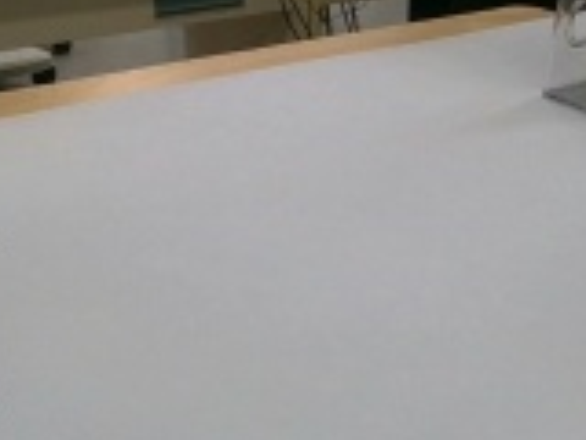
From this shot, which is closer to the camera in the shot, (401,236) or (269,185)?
(401,236)

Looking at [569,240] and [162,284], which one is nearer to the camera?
[162,284]

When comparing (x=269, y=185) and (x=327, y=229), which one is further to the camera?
(x=269, y=185)

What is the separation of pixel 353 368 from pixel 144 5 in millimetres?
1424

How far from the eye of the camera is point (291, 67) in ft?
1.739

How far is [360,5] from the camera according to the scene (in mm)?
1866

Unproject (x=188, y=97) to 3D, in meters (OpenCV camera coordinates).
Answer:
(-0.064, -0.074, 0.478)

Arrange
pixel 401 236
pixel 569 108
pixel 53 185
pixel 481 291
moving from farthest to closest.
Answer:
pixel 569 108 > pixel 53 185 > pixel 401 236 > pixel 481 291

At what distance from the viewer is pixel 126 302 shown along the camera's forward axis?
0.955ft

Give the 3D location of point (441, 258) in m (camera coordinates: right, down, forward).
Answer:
(0.060, 0.015, 0.328)

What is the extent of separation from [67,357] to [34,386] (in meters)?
0.016

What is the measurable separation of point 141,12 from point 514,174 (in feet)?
4.281

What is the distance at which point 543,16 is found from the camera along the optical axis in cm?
73.8

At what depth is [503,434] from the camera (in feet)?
0.792

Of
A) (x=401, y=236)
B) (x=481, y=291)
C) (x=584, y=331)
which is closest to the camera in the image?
(x=584, y=331)

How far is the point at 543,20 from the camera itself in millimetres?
664

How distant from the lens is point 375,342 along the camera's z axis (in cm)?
27.7

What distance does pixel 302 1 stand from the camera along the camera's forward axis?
1767 millimetres

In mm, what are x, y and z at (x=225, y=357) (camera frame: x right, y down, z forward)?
(-23, 46, 266)

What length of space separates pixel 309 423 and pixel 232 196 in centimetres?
14.9

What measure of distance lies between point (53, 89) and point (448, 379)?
371mm

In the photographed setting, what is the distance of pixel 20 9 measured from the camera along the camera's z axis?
4.719ft

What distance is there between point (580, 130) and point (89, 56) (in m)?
1.950
